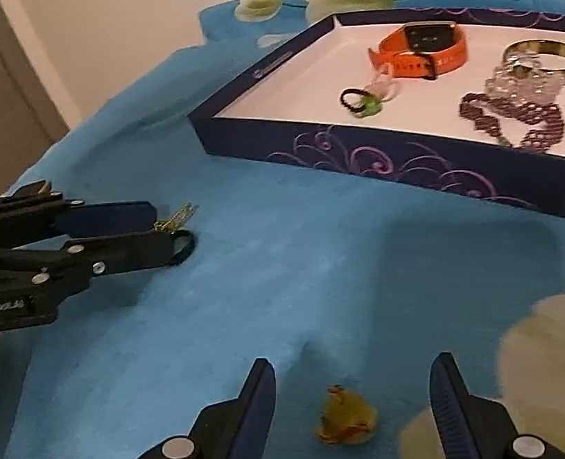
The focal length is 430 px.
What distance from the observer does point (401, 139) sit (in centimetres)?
17.6

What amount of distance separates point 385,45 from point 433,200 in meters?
0.17

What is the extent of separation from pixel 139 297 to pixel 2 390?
4.41 inches

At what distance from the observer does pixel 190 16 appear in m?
0.64

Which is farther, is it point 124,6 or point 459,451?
point 124,6

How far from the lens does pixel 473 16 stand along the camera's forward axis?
0.28 meters

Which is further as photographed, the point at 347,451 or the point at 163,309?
the point at 163,309

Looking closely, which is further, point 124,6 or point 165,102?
point 124,6

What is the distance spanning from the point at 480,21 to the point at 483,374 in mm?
275

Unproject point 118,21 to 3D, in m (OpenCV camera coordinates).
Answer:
(-0.361, -0.438, 0.779)

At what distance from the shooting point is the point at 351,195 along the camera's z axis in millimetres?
205

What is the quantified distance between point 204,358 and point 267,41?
0.39 meters

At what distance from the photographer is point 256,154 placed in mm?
256

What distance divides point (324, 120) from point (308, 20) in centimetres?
28.2

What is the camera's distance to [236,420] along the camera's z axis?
8.8 cm

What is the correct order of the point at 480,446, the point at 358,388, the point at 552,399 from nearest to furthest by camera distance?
the point at 480,446 → the point at 552,399 → the point at 358,388

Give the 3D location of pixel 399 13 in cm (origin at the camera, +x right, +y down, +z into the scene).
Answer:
(9.1, -18.4, 31.6)

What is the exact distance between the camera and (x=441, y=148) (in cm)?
16.5

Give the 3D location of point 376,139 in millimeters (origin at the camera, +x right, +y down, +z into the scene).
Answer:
(42, -41, 186)

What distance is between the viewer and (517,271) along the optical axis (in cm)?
14.0

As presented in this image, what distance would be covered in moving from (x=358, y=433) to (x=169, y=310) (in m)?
0.11

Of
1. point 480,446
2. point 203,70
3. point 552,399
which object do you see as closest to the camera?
point 480,446

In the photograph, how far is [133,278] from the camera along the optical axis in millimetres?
223
